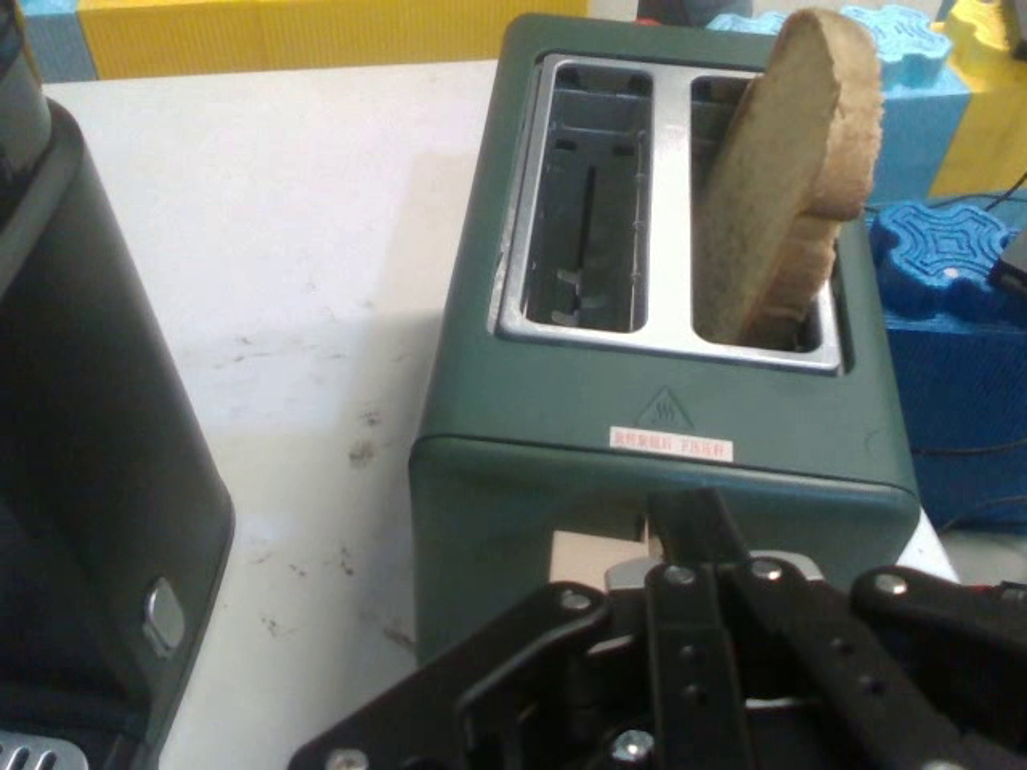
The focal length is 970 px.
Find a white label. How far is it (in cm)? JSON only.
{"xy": [633, 440], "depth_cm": 23.9}
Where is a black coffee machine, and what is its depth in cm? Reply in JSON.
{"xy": [116, 506], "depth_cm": 29.1}
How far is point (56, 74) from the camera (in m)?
0.891
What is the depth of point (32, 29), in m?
0.858
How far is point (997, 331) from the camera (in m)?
0.865
